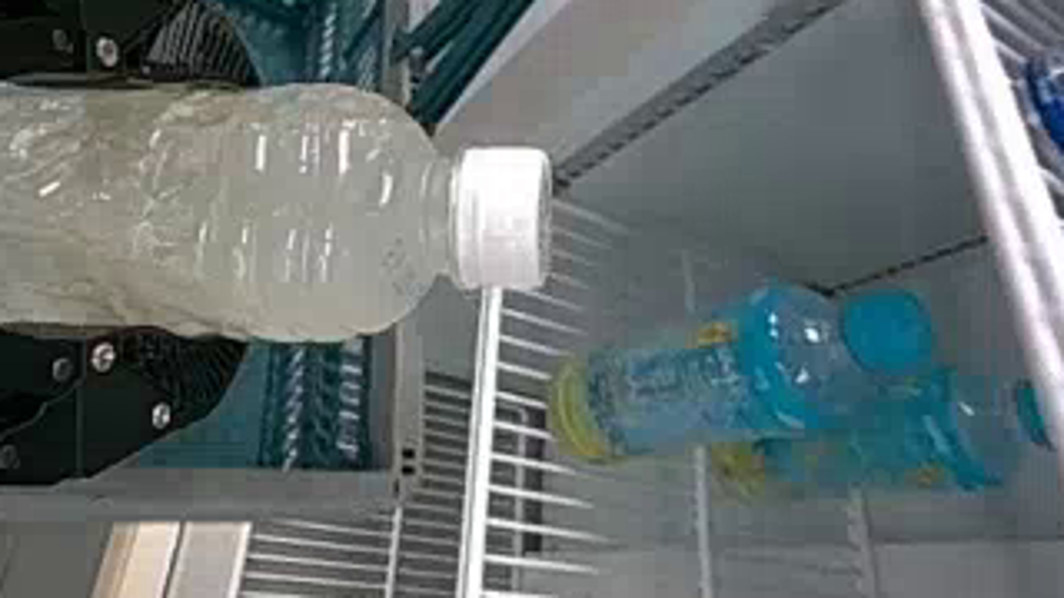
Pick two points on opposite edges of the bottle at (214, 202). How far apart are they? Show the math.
Real size ≈ 5.1 cm
Edges: (214, 91), (214, 333)
Size in pixels = 333 - 91 = 242 px
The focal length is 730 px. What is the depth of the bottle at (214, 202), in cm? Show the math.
Distance from the camera = focal length * real size / size in pixels = 730 * 5.1 / 242 = 15.4 cm
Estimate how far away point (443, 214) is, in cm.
14.9
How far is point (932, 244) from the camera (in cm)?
51.4
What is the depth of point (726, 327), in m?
0.33
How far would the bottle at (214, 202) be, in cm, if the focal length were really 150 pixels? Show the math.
Distance from the camera = focal length * real size / size in pixels = 150 * 5.1 / 242 = 3.2 cm
